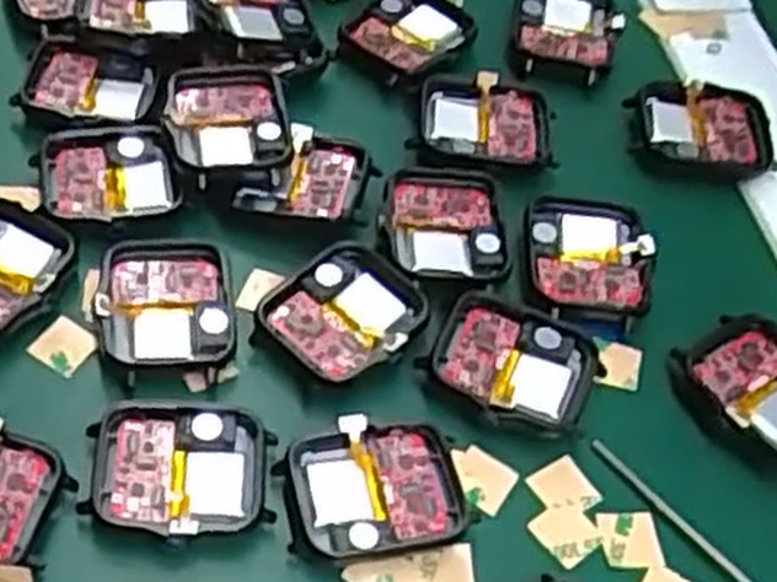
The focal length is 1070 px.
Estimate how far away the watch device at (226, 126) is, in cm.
33.7
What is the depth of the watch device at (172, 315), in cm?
30.4
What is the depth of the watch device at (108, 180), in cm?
33.3
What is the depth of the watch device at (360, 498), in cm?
27.8
